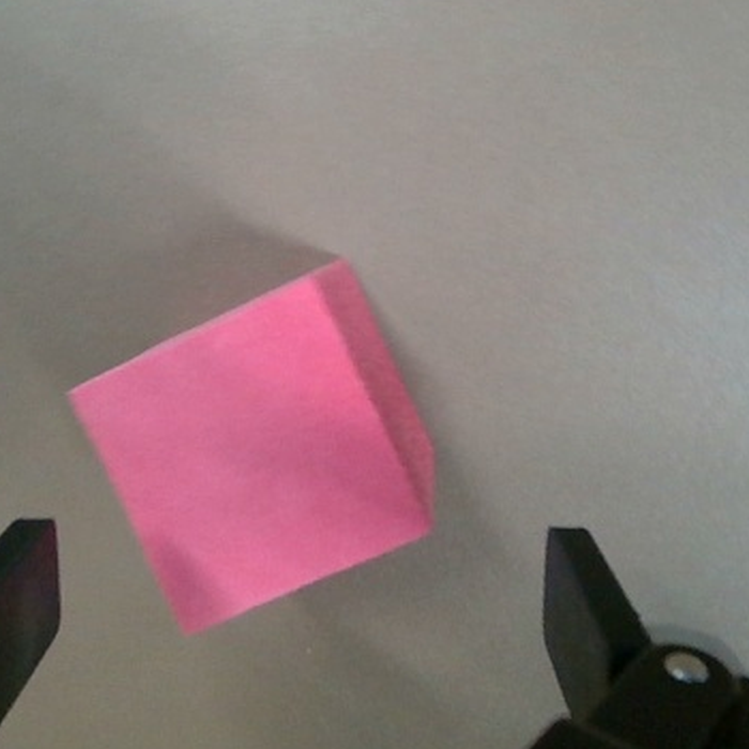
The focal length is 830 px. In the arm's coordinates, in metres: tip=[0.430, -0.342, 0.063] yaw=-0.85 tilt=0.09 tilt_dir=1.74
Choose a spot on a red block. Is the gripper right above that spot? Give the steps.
Red block: at (253, 471)
Where the gripper would land: (309, 551)
Offset right in the picture ≈ -0.012 m
Offset up in the picture ≈ 0.017 m
Picture right, in the arm's axes = (cos(yaw), sin(yaw)) = (cos(-0.85), sin(-0.85)) = (0.660, -0.751)
Picture up, in the arm's axes = (-sin(yaw), cos(yaw)) = (0.751, 0.660)
Move = offset right * picture right + offset up * picture up = -0.012 * (0.660, -0.751) + 0.017 * (0.751, 0.660) = (0.005, 0.020) m
Goal = tip + move = (0.430, -0.342) + (0.005, 0.020) = (0.435, -0.322) m
Distance to move = sqrt(0.005^2 + 0.020^2) = 0.021 m
Lined up (within 0.02 m)? 0.021 >= 0.02, so no
